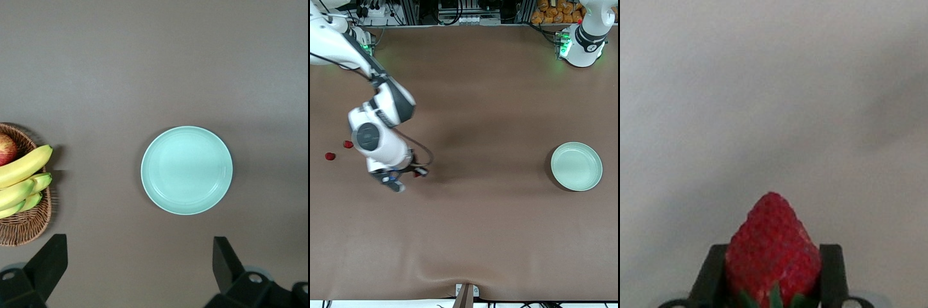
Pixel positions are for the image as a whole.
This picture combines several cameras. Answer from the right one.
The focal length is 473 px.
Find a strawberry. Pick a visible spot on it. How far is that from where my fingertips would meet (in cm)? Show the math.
Where the fingertips would meet: pixel (776, 268), depth ≈ 16.4 cm
Strawberry: pixel (773, 266), depth ≈ 13.0 cm
Forward = object depth - fingertip depth = 13.0 - 16.4 = -3.4 cm
Right of the fingertips ≈ 0.1 cm
Down from the fingertips ≈ -1.3 cm
Distance = √(forward² + right² + down²) = √((-3.4)² + 0.1² + (-1.3)²) = 3.6 cm
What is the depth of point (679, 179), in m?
0.249
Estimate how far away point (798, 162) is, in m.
0.240
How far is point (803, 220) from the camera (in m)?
0.248
